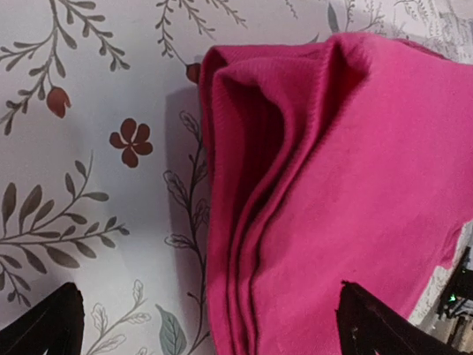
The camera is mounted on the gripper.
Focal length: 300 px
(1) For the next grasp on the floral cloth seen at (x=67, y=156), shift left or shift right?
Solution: Left
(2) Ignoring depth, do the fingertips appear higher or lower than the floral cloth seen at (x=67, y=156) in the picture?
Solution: Lower
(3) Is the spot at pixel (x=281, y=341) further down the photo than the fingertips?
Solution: Yes
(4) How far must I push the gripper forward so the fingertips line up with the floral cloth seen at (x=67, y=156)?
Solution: 2.5 centimetres
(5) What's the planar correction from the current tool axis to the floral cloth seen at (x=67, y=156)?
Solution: Left 5.0 centimetres, up 4.3 centimetres
